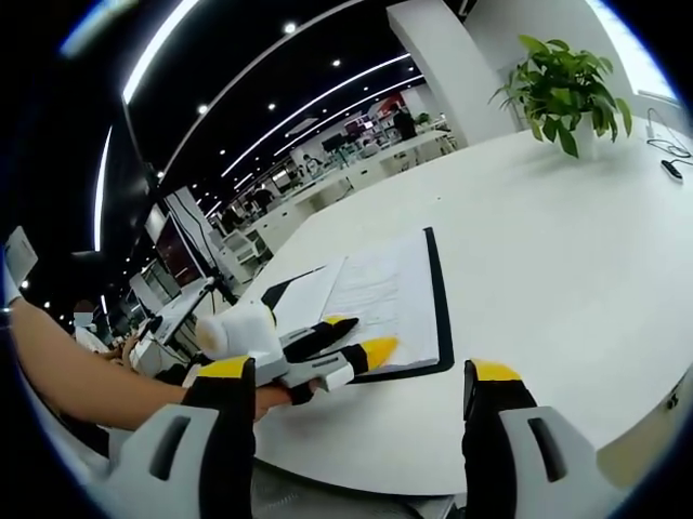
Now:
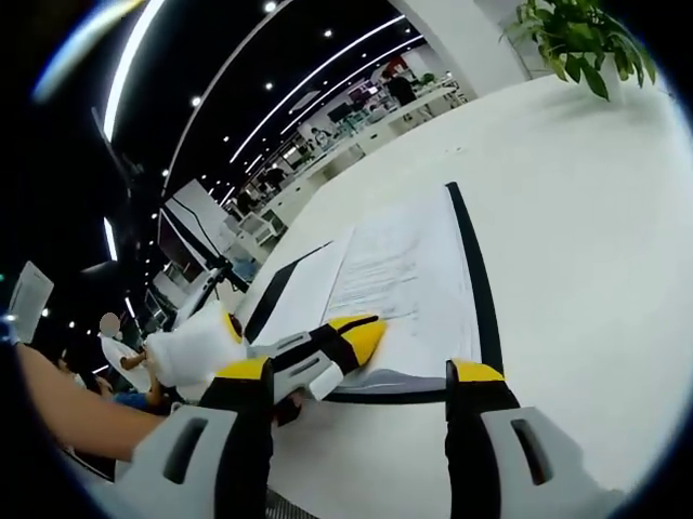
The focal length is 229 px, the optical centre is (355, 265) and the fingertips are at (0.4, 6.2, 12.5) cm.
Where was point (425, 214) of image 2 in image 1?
[404, 252]
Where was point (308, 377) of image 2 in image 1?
[327, 370]
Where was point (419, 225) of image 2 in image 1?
[399, 260]
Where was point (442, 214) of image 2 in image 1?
[418, 253]
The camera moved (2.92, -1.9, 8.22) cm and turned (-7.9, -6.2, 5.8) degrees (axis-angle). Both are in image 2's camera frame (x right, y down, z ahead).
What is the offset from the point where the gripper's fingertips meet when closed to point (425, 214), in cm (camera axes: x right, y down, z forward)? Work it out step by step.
Match in image 1: (404, 252)
Lens distortion: small
Corrected for the turn = (404, 252) rotated by (7.9, 6.2, -5.8) degrees = (429, 213)
Parallax in x = 429 - 425 = 4 px, too small to triangulate
Depth by eye ≈ 30.8 cm
Right of the camera ≈ 9.9 cm
Down from the camera ≈ -7.2 cm
From the fingertips = (right, down, depth) - fingertips = (9.9, -7.2, 30.8) - (0.4, 6.2, 12.5) = (9.5, -13.4, 18.3) cm
Is that point where the fingertips would close? no
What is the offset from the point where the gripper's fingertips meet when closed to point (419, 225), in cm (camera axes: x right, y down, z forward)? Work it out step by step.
Match in image 1: (399, 260)
Lens distortion: small
Corrected for the turn = (399, 260) rotated by (7.9, 6.2, -5.8) degrees = (424, 222)
Parallax in x = 424 - 419 = 5 px, too small to triangulate
Depth by eye ≈ 29.6 cm
Right of the camera ≈ 8.6 cm
Down from the camera ≈ -5.4 cm
From the fingertips = (right, down, depth) - fingertips = (8.6, -5.4, 29.6) - (0.4, 6.2, 12.5) = (8.2, -11.6, 17.1) cm
Is that point where the fingertips would close? no
